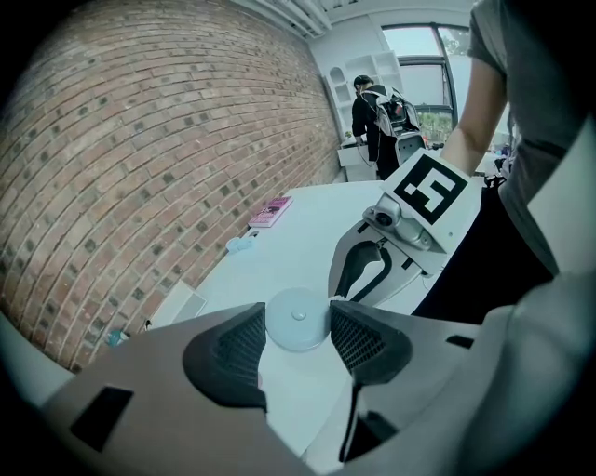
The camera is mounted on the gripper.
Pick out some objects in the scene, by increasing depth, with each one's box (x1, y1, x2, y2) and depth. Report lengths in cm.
1. light blue plastic object: [265, 287, 330, 352], 7.1 cm
2. light blue plastic object: [226, 236, 254, 255], 58.0 cm
3. pink book: [249, 197, 292, 228], 72.3 cm
4. white box: [338, 145, 369, 166], 157.8 cm
5. white cabinet: [338, 145, 377, 182], 160.4 cm
6. white shelf: [339, 107, 352, 139], 174.9 cm
7. white box: [345, 165, 377, 182], 177.4 cm

